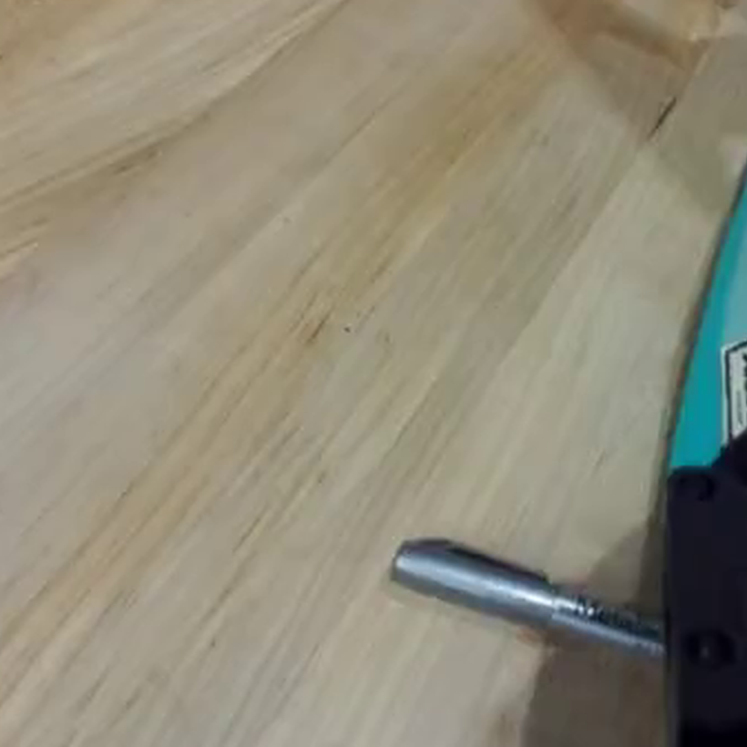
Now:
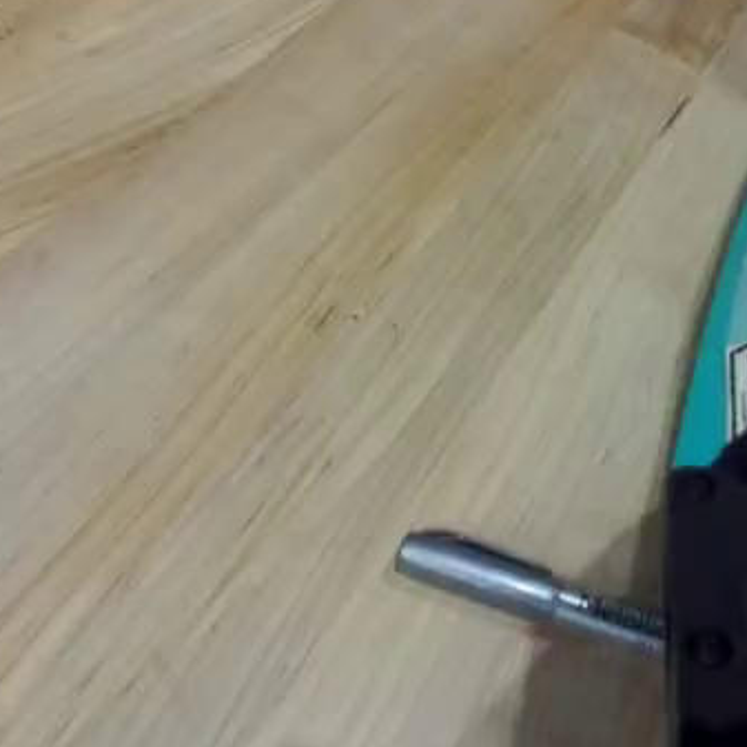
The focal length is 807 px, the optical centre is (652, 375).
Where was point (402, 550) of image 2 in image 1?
[397, 560]
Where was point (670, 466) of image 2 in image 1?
[668, 467]
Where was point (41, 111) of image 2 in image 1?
[31, 135]
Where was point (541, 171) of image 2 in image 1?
[531, 177]
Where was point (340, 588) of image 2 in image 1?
[338, 599]
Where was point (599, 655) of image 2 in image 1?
[599, 658]
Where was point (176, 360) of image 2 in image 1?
[170, 377]
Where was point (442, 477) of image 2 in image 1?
[437, 486]
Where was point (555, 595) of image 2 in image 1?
[551, 600]
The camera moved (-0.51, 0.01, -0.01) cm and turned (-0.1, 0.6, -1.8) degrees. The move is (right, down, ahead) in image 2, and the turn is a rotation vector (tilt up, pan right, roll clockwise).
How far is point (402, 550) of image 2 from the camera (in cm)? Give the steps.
Same point in image 1: (397, 560)
Lens distortion: small
With the camera's turn undone = (397, 560) rotated by (0.1, -0.6, 1.8) degrees = (382, 551)
Shift in x = 382 - 402 = -20 px
Pixels from centre = 382 - 652 = -270 px
Depth = (focal length × move right - pixels from centre × move ahead) / shift = (807 × (-0.51) - (-270) × (-0.01)) / (-20) = (-411.57 - 2.7) / (-20) = -414.27 / (-20) = 20.7 cm
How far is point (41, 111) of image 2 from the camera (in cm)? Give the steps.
Same point in image 1: (31, 135)
Lens distortion: small
With the camera's turn undone = (31, 135) rotated by (0.1, -0.6, 1.8) degrees = (25, 112)
Shift in x = 25 - 41 = -16 px
Pixels from centre = 25 - 652 = -627 px
Depth = (focal length × move right - pixels from centre × move ahead) / shift = (807 × (-0.51) - (-627) × (-0.01)) / (-16) = (-411.57 - 6.27) / (-16) = -417.84 / (-16) = 26.1 cm
